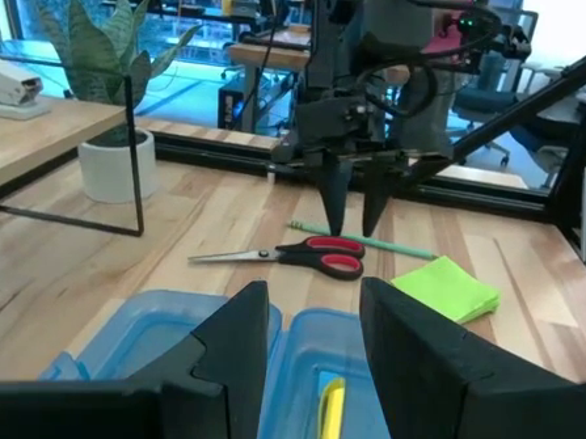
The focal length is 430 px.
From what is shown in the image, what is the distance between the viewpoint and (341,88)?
415mm

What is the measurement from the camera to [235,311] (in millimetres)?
85

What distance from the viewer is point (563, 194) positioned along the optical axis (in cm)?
60.5

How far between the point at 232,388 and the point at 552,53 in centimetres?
404.2

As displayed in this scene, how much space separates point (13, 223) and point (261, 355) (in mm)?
505

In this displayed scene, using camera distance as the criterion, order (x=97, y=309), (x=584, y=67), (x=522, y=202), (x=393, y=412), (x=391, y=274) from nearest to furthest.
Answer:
(x=393, y=412) < (x=97, y=309) < (x=391, y=274) < (x=584, y=67) < (x=522, y=202)

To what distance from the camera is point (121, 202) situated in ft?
1.794

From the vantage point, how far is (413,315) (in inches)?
3.29

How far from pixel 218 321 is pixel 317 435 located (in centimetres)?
24.9

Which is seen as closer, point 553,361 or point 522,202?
point 553,361

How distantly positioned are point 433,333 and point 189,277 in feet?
1.249

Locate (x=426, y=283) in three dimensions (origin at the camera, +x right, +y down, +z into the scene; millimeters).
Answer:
(138, 67, 447)

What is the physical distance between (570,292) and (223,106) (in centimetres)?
233.8

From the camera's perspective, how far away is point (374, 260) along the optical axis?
0.496 metres

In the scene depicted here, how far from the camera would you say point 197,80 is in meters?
3.969

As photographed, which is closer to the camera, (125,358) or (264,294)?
(264,294)

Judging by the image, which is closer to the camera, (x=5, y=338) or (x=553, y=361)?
(x=5, y=338)

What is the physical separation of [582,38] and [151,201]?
12.479ft

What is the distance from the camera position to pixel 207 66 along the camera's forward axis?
3954mm

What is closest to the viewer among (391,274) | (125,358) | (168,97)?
(125,358)

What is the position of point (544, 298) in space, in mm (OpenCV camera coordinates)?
(271, 85, 467)

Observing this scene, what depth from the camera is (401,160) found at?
0.402 metres

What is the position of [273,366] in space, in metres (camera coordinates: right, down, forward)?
(-0.015, 0.109, 0.313)
